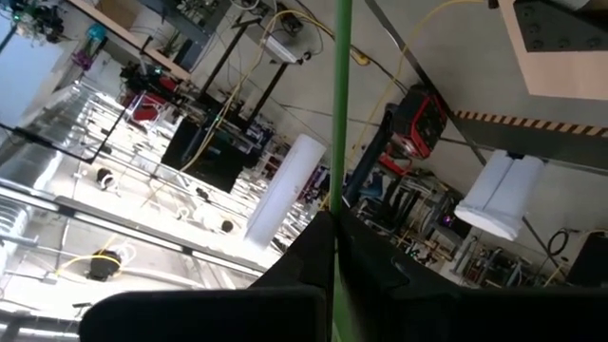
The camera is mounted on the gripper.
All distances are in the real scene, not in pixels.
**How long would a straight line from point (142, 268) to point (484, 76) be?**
Straight line: 11.6 ft.

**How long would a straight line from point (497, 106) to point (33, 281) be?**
Straight line: 11.8 ft.

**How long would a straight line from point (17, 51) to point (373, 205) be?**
Straight line: 13.5 ft.

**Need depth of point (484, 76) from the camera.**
Estimated at 6.3 ft.

